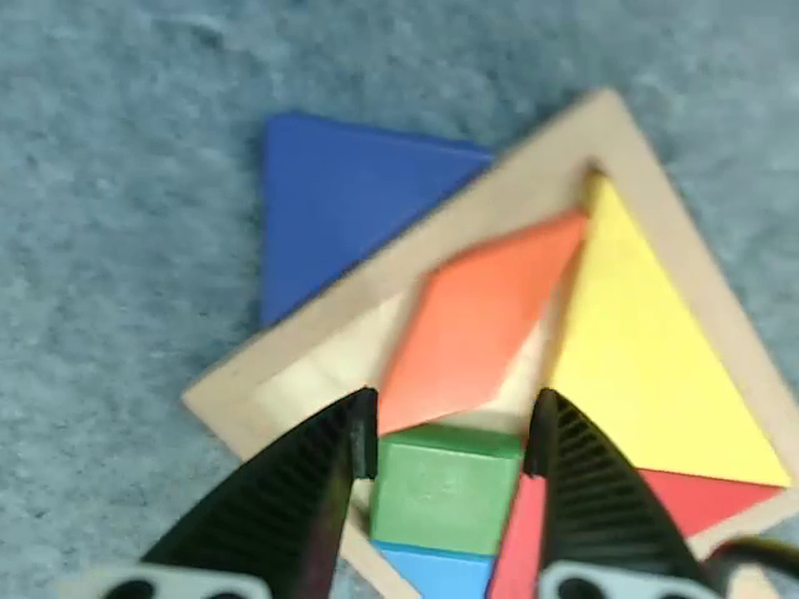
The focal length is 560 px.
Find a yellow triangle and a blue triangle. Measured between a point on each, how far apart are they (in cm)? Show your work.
Yellow triangle: at (639, 367), depth ≈ 13.0 cm
Blue triangle: at (345, 186), depth ≈ 11.6 cm
Difference across the image ≈ 7.7 cm
Depth difference = 13.0 - 11.6 = 1.4 cm
Straight-line distance = √(difference across the image² + depth difference²) = √(7.7² + 1.4²) = 7.8 cm
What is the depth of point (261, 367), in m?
0.132
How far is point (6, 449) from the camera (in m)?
0.153
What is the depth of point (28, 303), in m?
0.137
